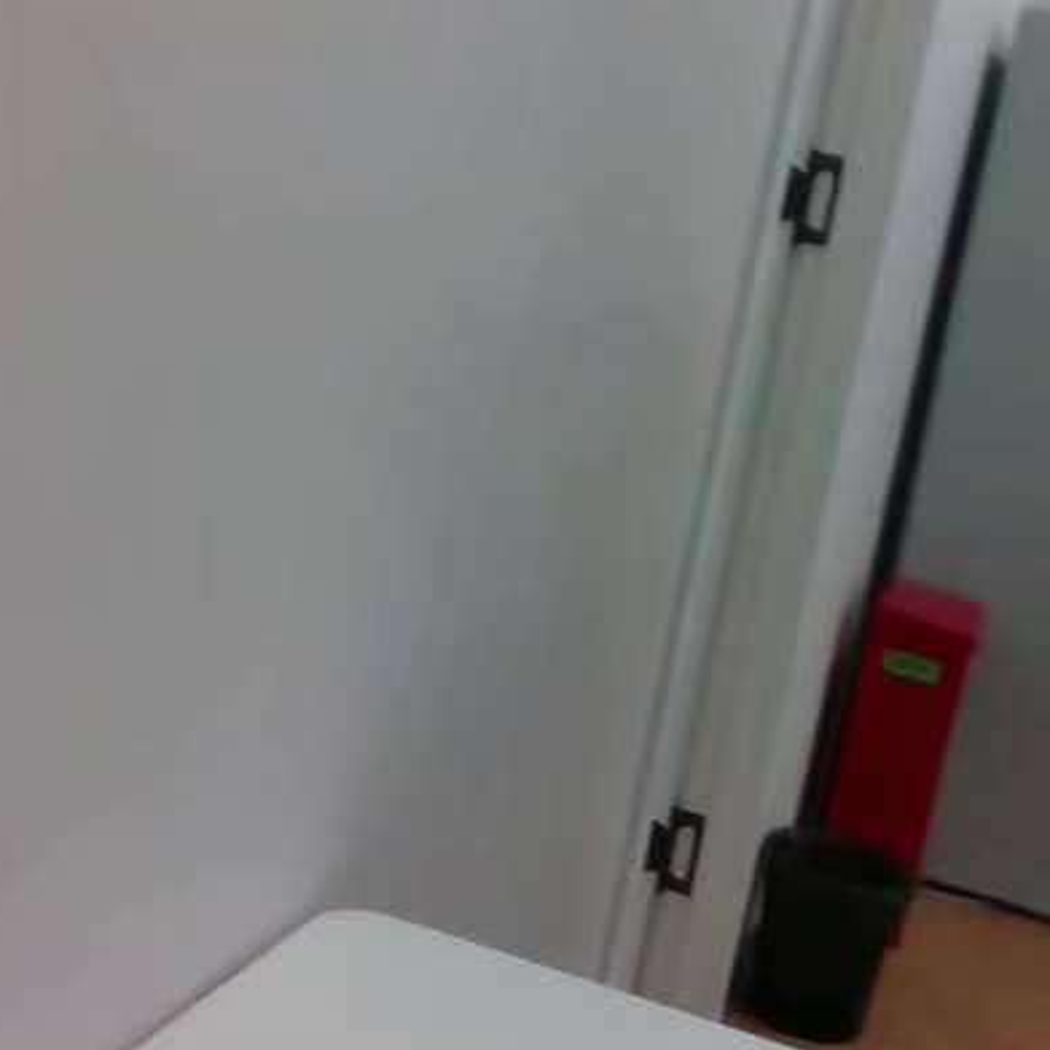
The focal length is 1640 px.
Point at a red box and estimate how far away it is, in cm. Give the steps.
Location: (925, 632)
Endpoints: (849, 709), (950, 736)
Size in pixels = √((950 − 849)² + (736 − 709)²) = 105 px
Real size ≈ 16.2 cm
Depth = focal length × real size ÷ size in pixels = 1640 × 16.2 ÷ 105 = 253.0 cm
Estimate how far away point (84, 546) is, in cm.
49.4
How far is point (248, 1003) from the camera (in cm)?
66.9
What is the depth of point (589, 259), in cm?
90.3
